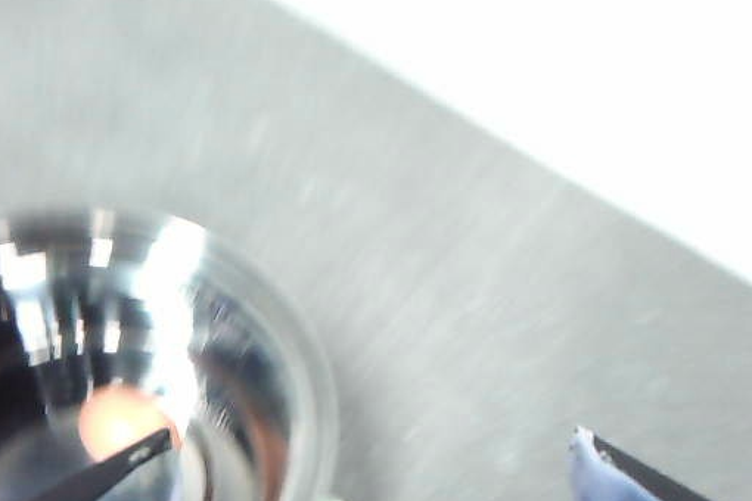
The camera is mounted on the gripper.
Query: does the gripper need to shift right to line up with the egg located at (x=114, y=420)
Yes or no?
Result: No.
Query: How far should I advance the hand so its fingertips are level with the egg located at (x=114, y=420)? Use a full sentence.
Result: To be level with the egg located at (x=114, y=420), the gripper must still advance 22.1 cm.
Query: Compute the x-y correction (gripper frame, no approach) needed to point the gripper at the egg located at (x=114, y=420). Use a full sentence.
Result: To center the egg located at (x=114, y=420) on the tool axis, the gripper moves 15.0 cm left and 12.2 cm down.
